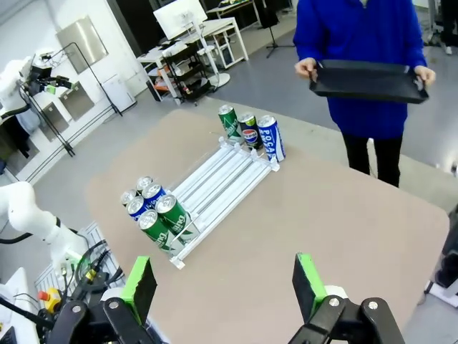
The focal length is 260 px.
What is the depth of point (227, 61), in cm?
371.8
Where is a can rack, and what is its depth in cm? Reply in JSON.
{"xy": [212, 190], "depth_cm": 73.3}
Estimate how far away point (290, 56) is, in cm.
330.9
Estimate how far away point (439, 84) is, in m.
2.00
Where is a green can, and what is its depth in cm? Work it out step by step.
Location: (227, 117)
Edges: (223, 105), (238, 142)
Span in the image = sqrt((238 - 223)^2 + (142 - 105)^2) = 40 px
Physical span: about 12.8 cm
Distance = focal length * physical span / span in the image = 260 * 12.8 / 40 = 83.2 cm
